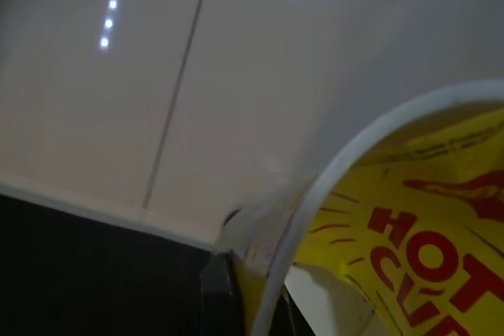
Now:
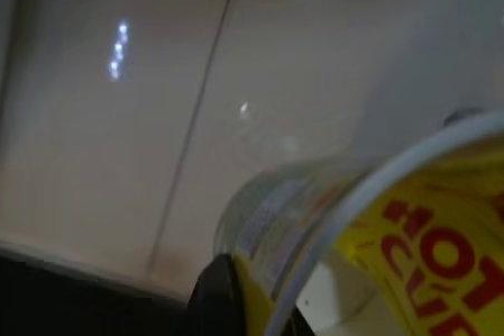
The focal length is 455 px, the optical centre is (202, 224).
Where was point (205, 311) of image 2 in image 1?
on the gripper
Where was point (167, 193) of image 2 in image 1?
[163, 121]
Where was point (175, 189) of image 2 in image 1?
[171, 117]
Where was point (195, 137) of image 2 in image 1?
[191, 62]
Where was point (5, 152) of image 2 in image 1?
out of view
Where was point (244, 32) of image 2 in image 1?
out of view
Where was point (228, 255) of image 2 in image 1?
on the gripper
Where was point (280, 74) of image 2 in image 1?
out of view
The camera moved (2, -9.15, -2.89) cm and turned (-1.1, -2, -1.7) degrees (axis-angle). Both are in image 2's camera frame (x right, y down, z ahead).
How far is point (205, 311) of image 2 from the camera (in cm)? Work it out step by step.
In image 1: it moves with the camera, so can't triangulate
Estimated depth ~ 7.3 cm
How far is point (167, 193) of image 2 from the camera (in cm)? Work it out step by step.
In image 1: (163, 121)
Lens distortion: small
With the camera's turn undone = (163, 121) rotated by (1.1, 2, 1.7) degrees = (182, 111)
Shift in y = 111 - 193 = -82 px
Pixels from centre = 111 - 224 = -113 px
Depth = (focal length * move down - pixels from centre * move ahead) / shift = (455 * (-9.15) - (-113) * (-2.89)) / (-82) = (-4163.25 - 326.57) / (-82) = -4489.82 / (-82) = 54.8 cm
